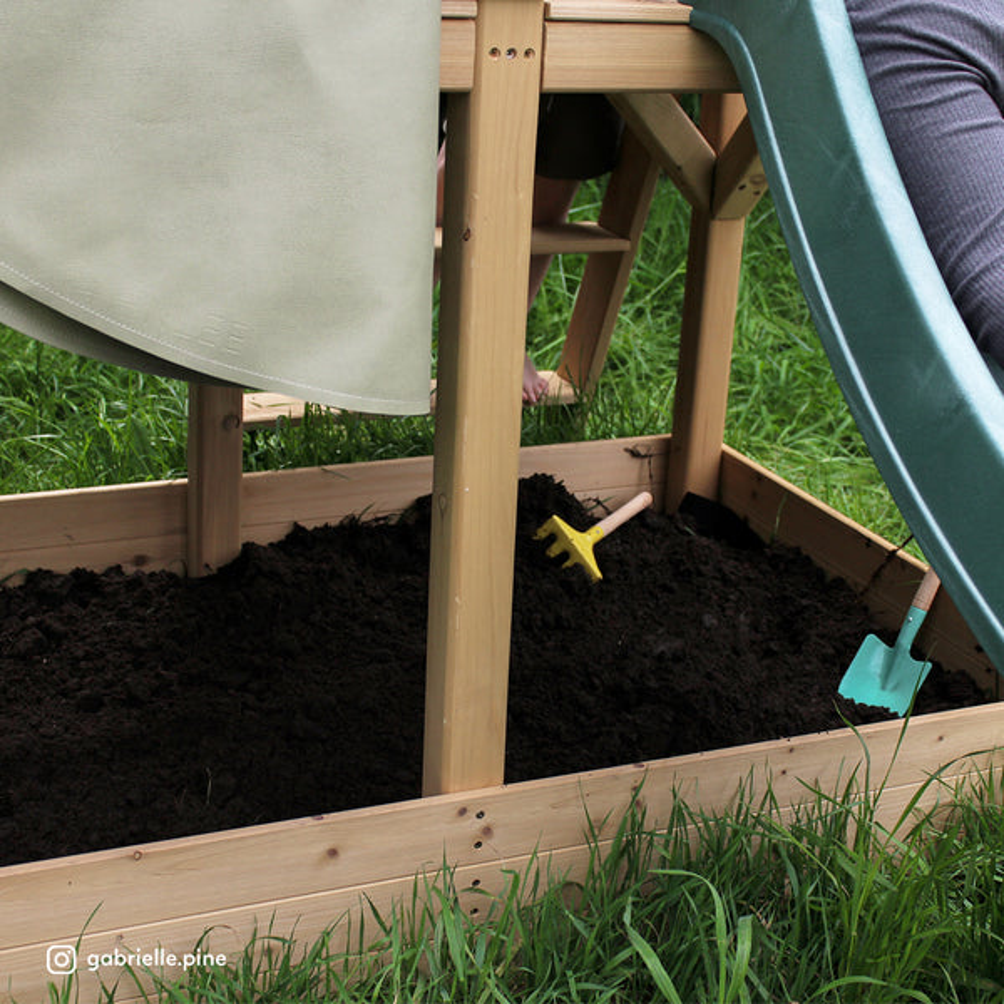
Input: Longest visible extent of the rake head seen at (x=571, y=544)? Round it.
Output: 0.1 m
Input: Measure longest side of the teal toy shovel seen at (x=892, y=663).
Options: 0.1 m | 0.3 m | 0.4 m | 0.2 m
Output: 0.2 m
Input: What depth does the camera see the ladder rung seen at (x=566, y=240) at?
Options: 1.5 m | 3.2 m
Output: 3.2 m
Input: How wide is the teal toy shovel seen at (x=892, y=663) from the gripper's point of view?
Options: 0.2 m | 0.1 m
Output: 0.1 m
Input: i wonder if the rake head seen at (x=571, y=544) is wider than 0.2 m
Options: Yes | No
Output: No
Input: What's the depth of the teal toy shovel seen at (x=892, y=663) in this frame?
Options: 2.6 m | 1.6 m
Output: 2.6 m
